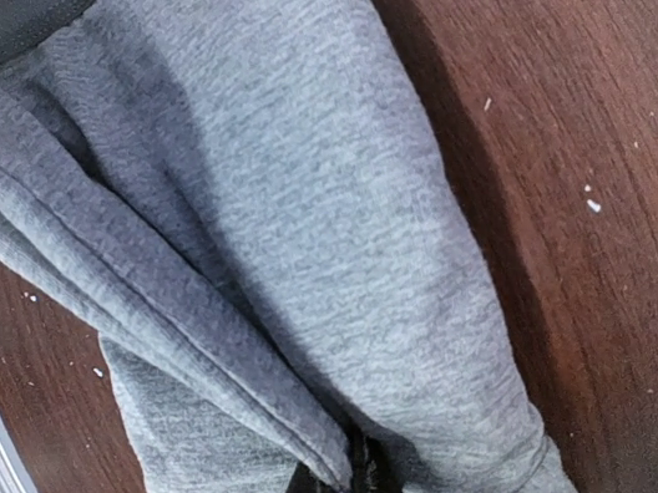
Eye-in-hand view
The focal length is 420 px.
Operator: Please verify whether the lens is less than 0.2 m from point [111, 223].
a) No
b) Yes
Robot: b
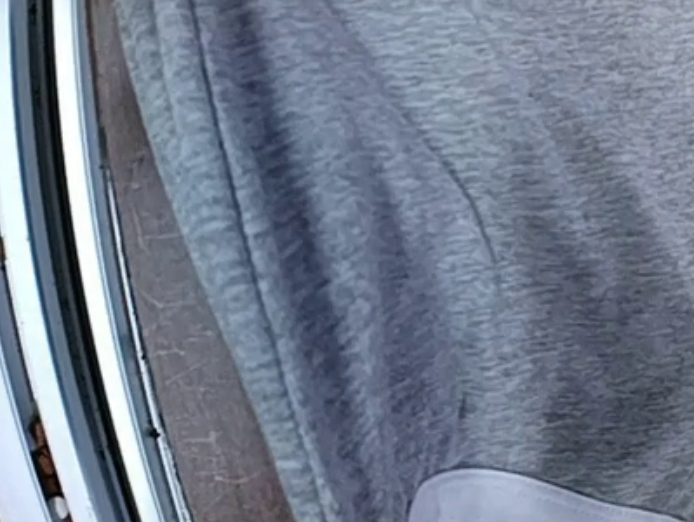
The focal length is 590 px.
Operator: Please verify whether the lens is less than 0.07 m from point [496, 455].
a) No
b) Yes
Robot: a
